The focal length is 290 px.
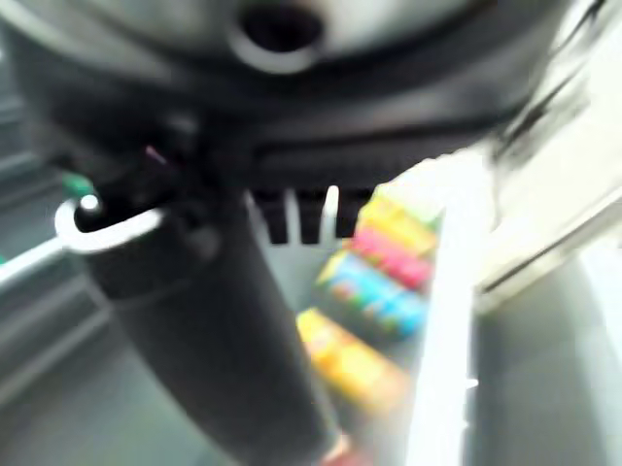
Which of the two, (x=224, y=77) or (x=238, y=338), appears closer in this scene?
(x=224, y=77)

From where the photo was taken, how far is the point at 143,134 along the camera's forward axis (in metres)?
0.053

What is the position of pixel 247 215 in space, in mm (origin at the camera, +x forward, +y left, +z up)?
(80, 17, 8)

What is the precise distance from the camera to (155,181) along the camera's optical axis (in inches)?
2.42

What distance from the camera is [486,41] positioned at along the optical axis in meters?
0.044

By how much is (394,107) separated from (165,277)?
6.1 cm

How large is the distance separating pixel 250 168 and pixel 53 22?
0.115 ft

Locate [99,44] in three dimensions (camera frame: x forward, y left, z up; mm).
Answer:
(41, 30, 28)

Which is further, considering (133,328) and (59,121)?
(133,328)

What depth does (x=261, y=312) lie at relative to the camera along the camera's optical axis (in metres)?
0.086

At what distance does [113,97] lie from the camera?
47 mm

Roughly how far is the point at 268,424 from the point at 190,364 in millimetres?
42

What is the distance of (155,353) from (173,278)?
25 mm

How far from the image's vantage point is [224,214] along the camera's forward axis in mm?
72

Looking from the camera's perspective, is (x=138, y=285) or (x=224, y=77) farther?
(x=138, y=285)

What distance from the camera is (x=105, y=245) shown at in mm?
63

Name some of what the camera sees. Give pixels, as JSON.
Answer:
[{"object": "coloured cans", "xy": [374, 292]}]

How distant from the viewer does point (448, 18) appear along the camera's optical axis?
1.64 inches
